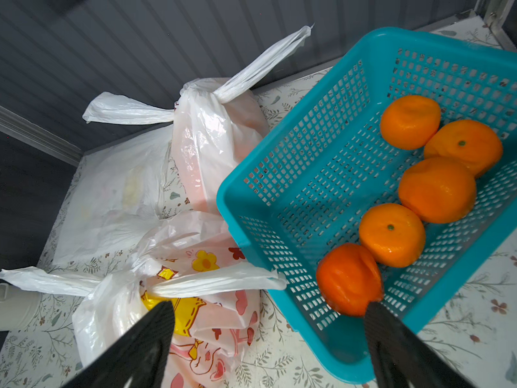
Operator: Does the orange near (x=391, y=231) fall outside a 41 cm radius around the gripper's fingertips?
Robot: no
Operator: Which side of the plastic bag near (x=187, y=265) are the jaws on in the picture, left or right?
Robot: right
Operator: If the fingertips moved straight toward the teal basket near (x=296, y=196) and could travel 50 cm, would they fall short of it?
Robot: no
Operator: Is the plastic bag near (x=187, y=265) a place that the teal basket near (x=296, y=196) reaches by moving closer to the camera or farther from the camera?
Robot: closer
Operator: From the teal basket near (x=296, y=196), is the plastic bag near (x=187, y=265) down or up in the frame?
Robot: down
